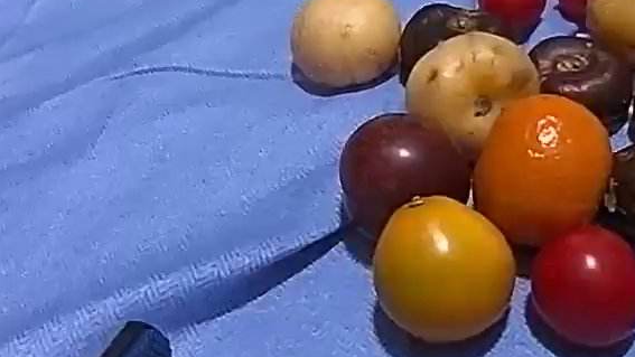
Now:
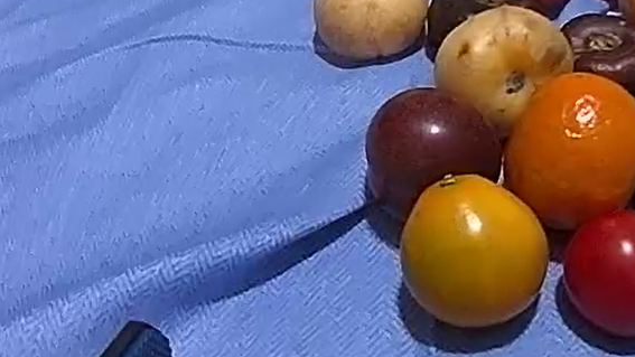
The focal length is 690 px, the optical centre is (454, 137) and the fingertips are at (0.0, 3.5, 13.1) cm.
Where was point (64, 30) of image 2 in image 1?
[52, 62]
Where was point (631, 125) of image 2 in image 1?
[593, 144]
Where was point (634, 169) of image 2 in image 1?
[598, 186]
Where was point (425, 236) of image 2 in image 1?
[395, 256]
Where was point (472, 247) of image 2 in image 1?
[440, 266]
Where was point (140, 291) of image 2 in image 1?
[127, 312]
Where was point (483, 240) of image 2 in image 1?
[451, 258]
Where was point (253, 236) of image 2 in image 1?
[234, 258]
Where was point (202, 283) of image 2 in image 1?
[185, 304]
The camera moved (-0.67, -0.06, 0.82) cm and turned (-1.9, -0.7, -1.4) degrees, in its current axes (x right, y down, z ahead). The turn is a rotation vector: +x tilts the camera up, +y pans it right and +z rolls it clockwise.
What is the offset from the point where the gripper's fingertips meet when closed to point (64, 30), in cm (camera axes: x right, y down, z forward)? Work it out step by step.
Same point in image 1: (52, 62)
Lens distortion: too large to triangulate
Estimated depth ≈ 28.5 cm
Right of the camera ≈ -18.4 cm
Down from the camera ≈ -5.0 cm
From the fingertips = (right, down, depth) − fingertips = (-18.4, -5.0, 28.5) − (0.0, 3.5, 13.1) = (-18.4, -8.5, 15.4) cm
Between the fingers? no
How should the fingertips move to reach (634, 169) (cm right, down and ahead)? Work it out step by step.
Same point in image 1: (598, 186)
Lens distortion: too large to triangulate
Estimated depth ≈ 18.5 cm
Right of the camera = (x − centre x) × depth / focal length = (634 − 454) × 18.5 / 690 = 4.8 cm
Down from the camera = (y − centre y) × depth / focal length = (169 − 137) × 18.5 / 690 = 0.9 cm
From the fingertips = (right, down, depth) − fingertips = (4.8, 0.9, 18.5) − (0.0, 3.5, 13.1) = (4.8, -2.6, 5.4) cm
Between the fingers? no
